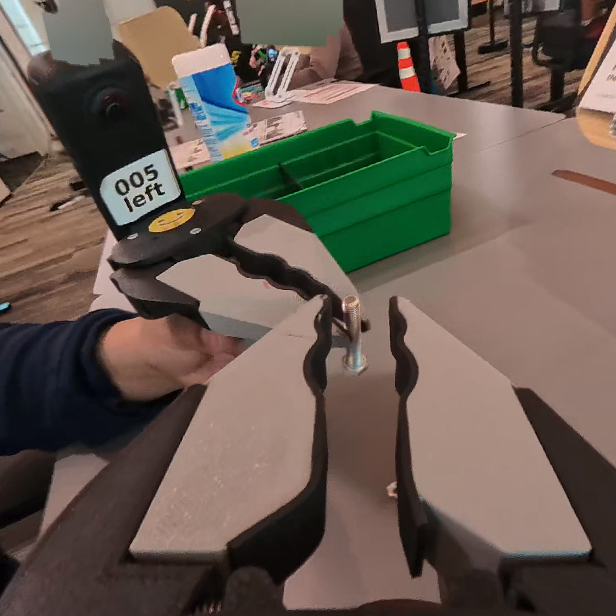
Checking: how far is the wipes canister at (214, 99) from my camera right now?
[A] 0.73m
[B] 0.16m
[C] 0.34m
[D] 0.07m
A
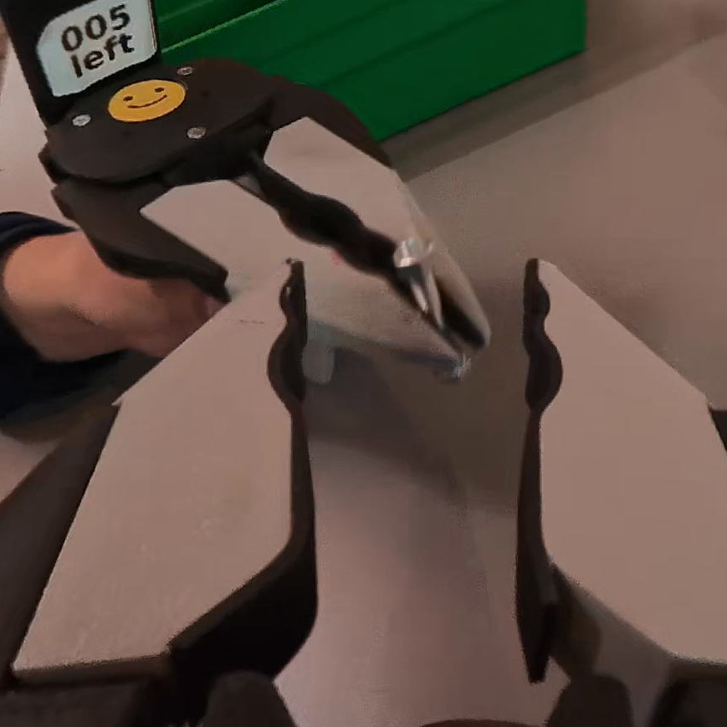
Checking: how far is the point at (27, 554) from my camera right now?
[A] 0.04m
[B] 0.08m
B
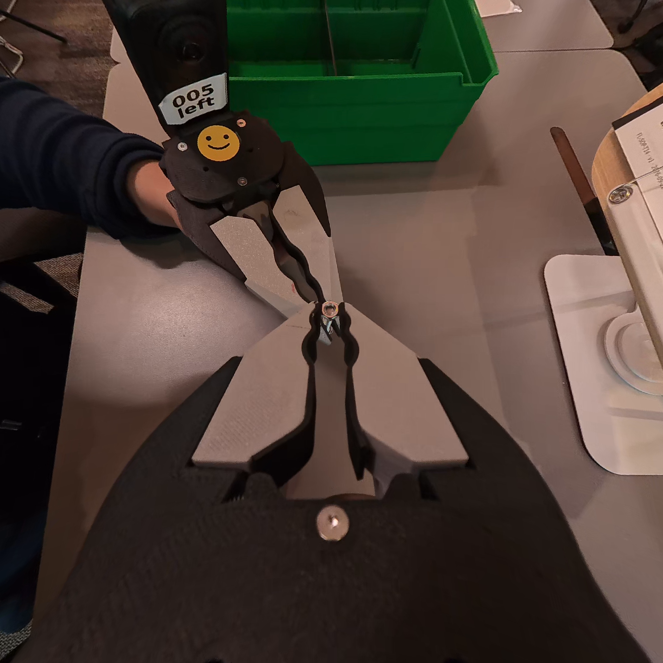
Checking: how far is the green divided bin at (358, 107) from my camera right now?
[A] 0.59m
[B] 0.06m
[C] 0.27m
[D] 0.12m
C
